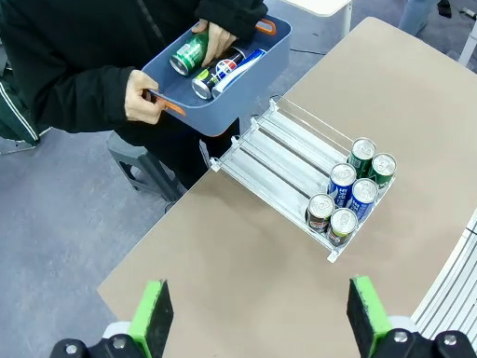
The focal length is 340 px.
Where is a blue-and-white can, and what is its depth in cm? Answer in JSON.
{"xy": [343, 177], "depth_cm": 64.1}
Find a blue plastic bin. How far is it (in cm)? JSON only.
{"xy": [210, 117], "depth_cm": 58.9}
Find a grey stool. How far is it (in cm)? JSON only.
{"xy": [129, 157], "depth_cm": 146.2}
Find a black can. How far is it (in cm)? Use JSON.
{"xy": [220, 66], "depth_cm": 62.2}
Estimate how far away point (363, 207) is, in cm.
63.7
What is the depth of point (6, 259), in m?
1.73
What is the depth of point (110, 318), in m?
1.54
